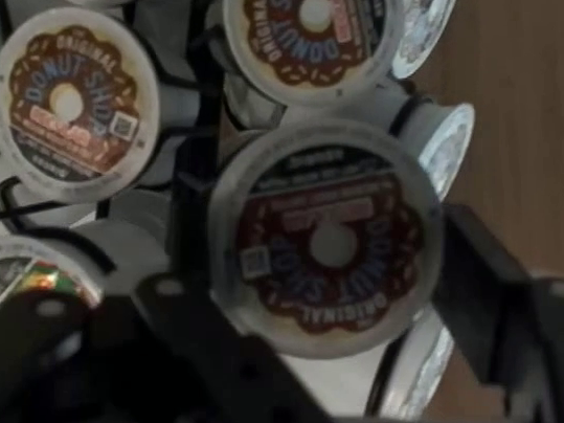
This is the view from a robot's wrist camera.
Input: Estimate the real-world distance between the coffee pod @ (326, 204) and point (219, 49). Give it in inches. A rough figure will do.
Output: Best guess: 2 in.
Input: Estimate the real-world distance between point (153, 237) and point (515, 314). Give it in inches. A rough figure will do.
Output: Best guess: 3 in.
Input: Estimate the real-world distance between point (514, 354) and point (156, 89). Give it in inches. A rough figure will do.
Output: Best guess: 4 in.
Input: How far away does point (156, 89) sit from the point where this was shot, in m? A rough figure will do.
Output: 0.17 m or so.
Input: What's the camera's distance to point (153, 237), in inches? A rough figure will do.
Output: Approximately 7 in.
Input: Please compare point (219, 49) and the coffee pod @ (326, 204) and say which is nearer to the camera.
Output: The coffee pod @ (326, 204), it seems.
